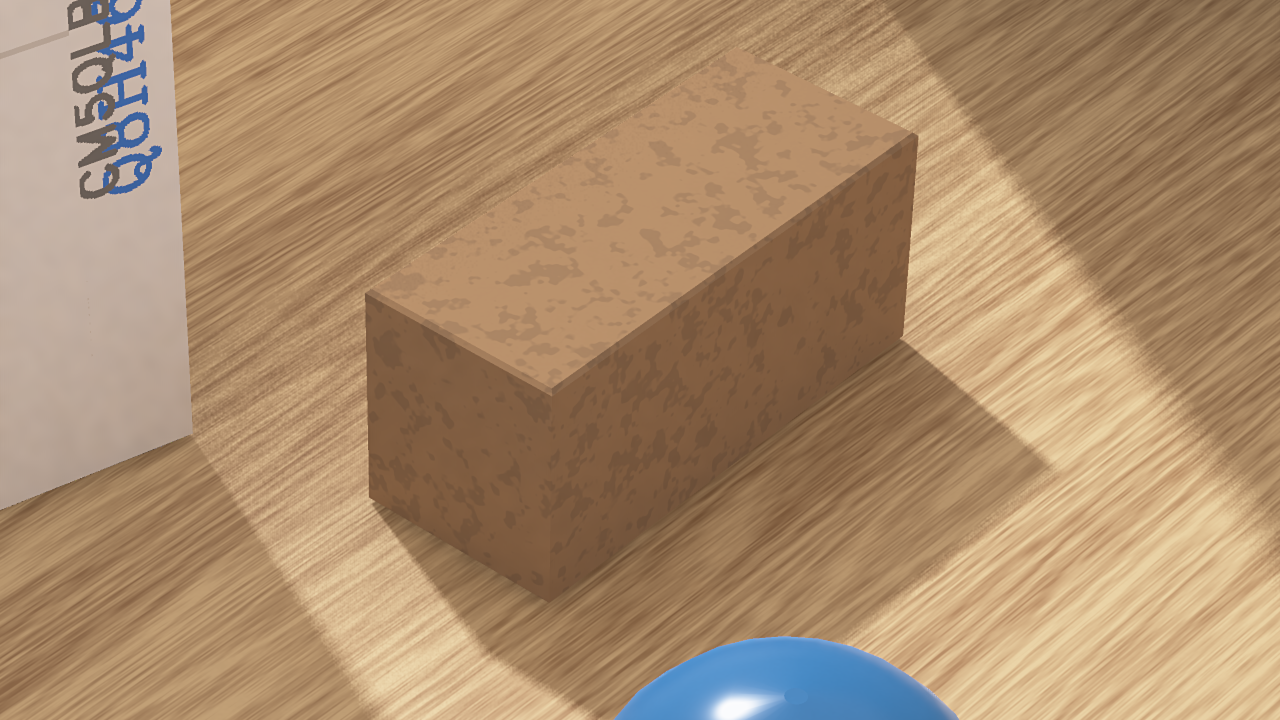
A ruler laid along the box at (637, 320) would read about 11 cm.
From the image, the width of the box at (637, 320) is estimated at 6 cm.
